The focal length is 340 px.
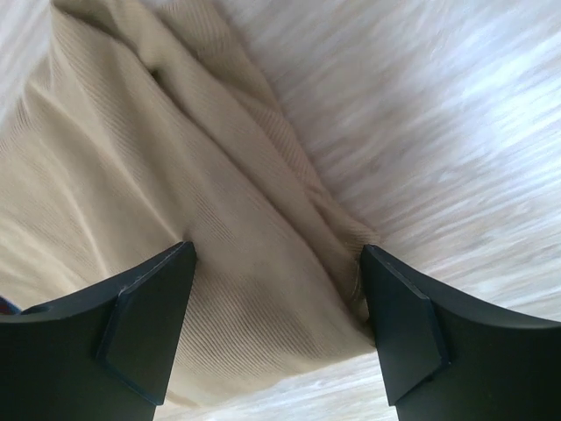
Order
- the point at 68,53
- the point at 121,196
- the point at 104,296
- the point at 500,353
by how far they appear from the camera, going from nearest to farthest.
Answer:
1. the point at 500,353
2. the point at 104,296
3. the point at 68,53
4. the point at 121,196

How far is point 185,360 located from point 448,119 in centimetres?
14.6

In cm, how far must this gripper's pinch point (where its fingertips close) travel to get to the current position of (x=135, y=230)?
6.2

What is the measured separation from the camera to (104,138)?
137 millimetres

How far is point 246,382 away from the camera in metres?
0.15

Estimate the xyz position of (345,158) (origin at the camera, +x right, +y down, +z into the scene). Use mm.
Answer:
(27, -22, 146)

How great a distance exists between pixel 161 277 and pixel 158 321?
14 mm

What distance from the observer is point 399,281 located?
10.4cm

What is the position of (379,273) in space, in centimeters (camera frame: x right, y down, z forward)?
(3.6, 2.3, 12.6)

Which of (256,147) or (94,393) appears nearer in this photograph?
(94,393)

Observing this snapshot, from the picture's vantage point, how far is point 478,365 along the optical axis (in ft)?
0.20

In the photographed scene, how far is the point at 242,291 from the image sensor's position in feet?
0.46

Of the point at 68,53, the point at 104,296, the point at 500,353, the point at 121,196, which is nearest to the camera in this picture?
the point at 500,353

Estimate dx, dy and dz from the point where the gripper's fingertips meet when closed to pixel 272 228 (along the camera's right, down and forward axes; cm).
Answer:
(-0.1, -1.1, -1.4)

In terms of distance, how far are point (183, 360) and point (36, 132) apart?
0.384ft

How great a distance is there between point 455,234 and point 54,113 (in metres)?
0.18

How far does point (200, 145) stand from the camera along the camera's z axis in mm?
133

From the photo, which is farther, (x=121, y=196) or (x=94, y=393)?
(x=121, y=196)

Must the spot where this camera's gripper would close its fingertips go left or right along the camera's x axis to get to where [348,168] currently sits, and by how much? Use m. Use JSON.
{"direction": "right", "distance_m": 0.031}

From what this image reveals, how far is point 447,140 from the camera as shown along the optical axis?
13.3 cm

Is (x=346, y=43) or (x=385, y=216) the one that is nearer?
(x=346, y=43)

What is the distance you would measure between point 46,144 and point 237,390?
0.14 m

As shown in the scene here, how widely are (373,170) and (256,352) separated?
0.293ft

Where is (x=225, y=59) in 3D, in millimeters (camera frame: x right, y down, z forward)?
(-22, -59, 133)

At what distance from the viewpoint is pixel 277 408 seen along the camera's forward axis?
0.23 m

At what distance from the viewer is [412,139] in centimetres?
13.6

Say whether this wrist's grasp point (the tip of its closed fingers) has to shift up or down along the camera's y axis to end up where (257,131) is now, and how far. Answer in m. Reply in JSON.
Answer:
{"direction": "up", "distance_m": 0.049}
